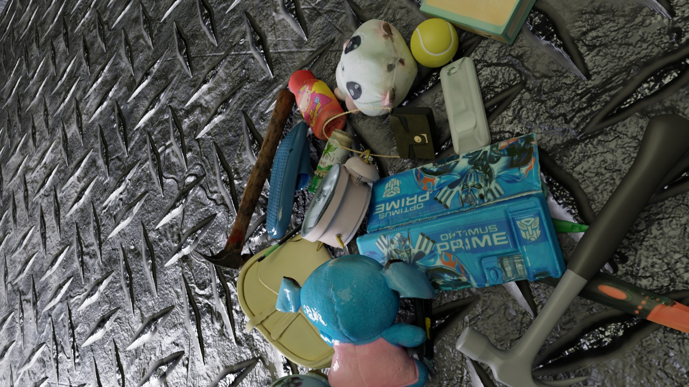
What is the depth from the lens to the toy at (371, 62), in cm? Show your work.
Edge pixels: (375, 19), (375, 116)
True span across the line of sight ~ 14.6 cm
Span in pixels = 116 - 19 = 97 px
Focal length ~ 490 px
Distance from the camera = focal length * true span / span in pixels = 490 * 14.6 / 97 = 73.8 cm
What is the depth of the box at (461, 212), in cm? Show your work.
Edge pixels: (357, 247), (547, 204)
True span across the line of sight ~ 23.6 cm
Span in pixels = sqrt((547 - 357)**2 + (247 - 204)**2) = 195 px
Distance from the camera = focal length * true span / span in pixels = 490 * 23.6 / 195 = 59.3 cm
